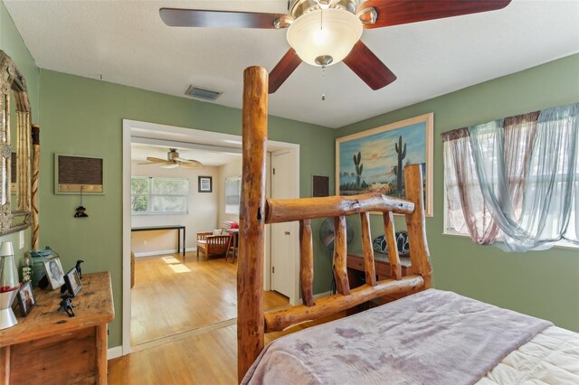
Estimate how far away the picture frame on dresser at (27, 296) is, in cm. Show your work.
Edges: (22, 283), (29, 312)
Actual span ~ 15.5 cm
Span in the image = sqrt((29 - 22)**2 + (312 - 283)**2) = 30 px
Focal length ~ 260 px
Distance from the camera = focal length * actual span / span in the image = 260 * 15.5 / 30 = 134.3 cm
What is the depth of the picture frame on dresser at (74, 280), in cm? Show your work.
Edges: (68, 270), (77, 294)
Actual span ~ 15.9 cm
Span in the image = sqrt((77 - 68)**2 + (294 - 270)**2) = 26 px
Distance from the camera = focal length * actual span / span in the image = 260 * 15.9 / 26 = 159.0 cm
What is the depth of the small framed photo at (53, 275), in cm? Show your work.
Edges: (51, 258), (59, 289)
Actual span ~ 20.5 cm
Span in the image = sqrt((59 - 51)**2 + (289 - 258)**2) = 32 px
Distance from the camera = focal length * actual span / span in the image = 260 * 20.5 / 32 = 166.6 cm
